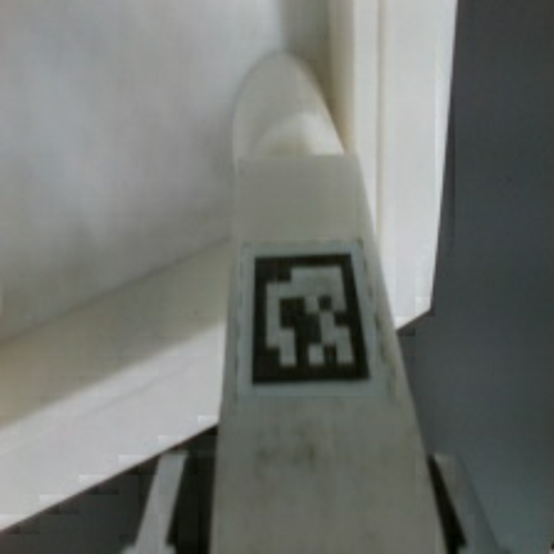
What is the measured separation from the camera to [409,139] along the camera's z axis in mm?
116

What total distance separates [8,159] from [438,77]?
12.8cm

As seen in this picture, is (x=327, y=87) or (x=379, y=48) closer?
(x=379, y=48)

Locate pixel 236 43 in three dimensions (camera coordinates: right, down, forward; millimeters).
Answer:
(-14, -40, 121)

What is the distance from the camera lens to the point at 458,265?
0.595ft

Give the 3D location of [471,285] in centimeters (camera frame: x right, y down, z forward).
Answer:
(9.1, 0.4, 18.8)

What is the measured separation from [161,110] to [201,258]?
0.111 ft

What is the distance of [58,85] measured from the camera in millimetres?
114

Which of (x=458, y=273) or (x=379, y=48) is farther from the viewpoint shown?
(x=458, y=273)

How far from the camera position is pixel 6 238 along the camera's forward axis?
128mm

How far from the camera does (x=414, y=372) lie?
7.98 inches

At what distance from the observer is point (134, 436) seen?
135 mm

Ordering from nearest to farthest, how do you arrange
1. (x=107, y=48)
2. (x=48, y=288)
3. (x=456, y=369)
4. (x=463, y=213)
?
1. (x=107, y=48)
2. (x=48, y=288)
3. (x=463, y=213)
4. (x=456, y=369)

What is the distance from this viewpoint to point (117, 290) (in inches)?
5.65

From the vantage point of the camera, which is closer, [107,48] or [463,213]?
[107,48]

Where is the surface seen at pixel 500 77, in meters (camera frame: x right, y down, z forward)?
(0.084, -0.042, 0.150)

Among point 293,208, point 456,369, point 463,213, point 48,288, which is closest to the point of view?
point 293,208

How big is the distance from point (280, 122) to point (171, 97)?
1.57 inches

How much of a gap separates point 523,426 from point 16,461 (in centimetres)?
26.2

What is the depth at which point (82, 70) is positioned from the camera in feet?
0.38

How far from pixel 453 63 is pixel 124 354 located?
0.13m

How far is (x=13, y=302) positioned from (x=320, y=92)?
0.371ft

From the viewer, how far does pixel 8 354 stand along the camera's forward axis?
0.14 m
